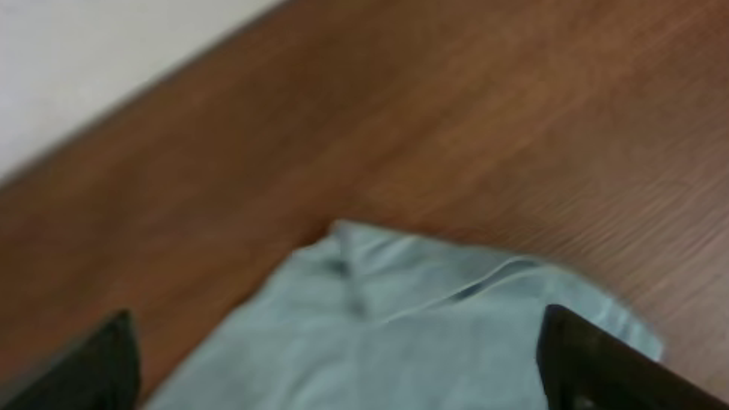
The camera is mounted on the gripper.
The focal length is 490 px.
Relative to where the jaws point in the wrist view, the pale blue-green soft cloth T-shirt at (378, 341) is 111 millimetres down.
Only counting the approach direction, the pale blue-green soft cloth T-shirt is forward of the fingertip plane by 104 millimetres.
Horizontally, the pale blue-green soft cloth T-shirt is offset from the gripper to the right.
